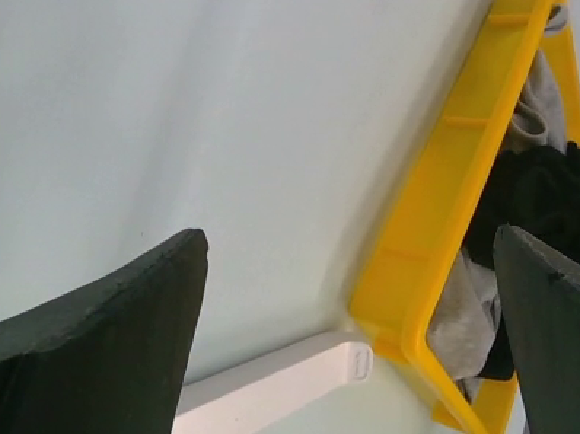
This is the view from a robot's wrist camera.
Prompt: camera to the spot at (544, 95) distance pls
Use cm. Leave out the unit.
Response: 45.9

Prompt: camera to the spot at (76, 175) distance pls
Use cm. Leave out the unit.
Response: 22.6

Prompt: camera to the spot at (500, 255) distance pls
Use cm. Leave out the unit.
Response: 13.8

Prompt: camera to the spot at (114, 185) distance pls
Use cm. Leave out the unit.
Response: 23.9

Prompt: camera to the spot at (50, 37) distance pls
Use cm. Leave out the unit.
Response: 20.8

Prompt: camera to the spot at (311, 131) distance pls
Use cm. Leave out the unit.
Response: 33.1

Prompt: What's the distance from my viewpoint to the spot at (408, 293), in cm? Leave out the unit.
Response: 36.4

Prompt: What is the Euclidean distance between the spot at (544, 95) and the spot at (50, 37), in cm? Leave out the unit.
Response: 39.4

